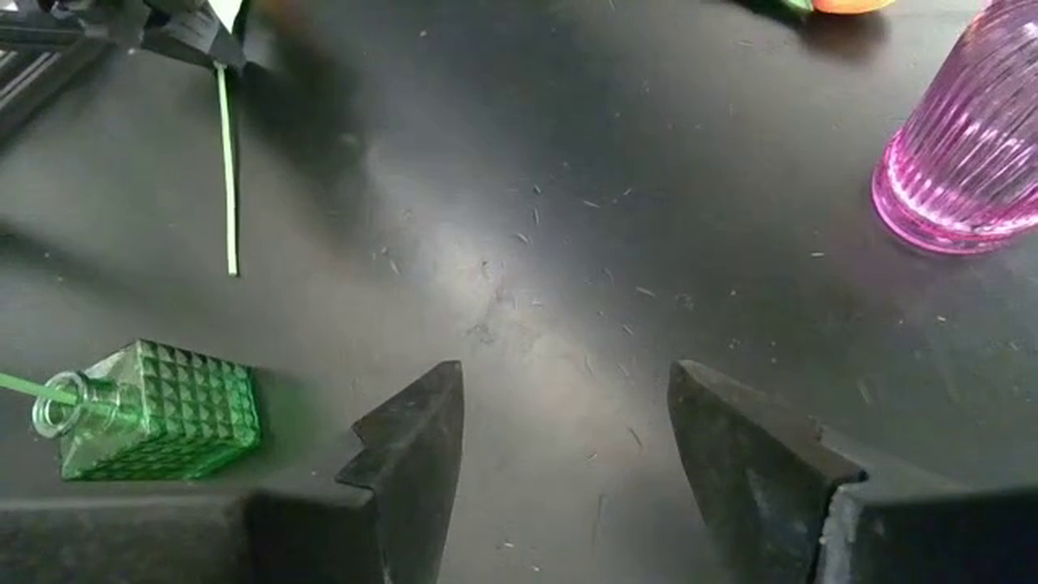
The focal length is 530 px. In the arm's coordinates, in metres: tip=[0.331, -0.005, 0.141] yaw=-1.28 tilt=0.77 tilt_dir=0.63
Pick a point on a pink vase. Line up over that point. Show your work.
Pink vase: at (965, 158)
Where the gripper would land: (651, 437)
Gap right in the picture ≈ 0.124 m
Gap up in the picture ≈ 0.090 m
Picture right, in the arm's axes = (cos(yaw), sin(yaw)) = (cos(-1.28), sin(-1.28)) = (0.287, -0.958)
Picture up, in the arm's axes = (-sin(yaw), cos(yaw)) = (0.958, 0.287)
Move = gap right × picture right + gap up × picture up = 0.124 × (0.287, -0.958) + 0.090 × (0.958, 0.287) = (0.122, -0.093) m
Goal = tip + move = (0.331, -0.005) + (0.122, -0.093) = (0.453, -0.098) m
Distance to move = √(0.122² + (-0.093)²) = 0.153 m
Lined up already (within 0.02 m)? 0.153 ≥ 0.02, so no
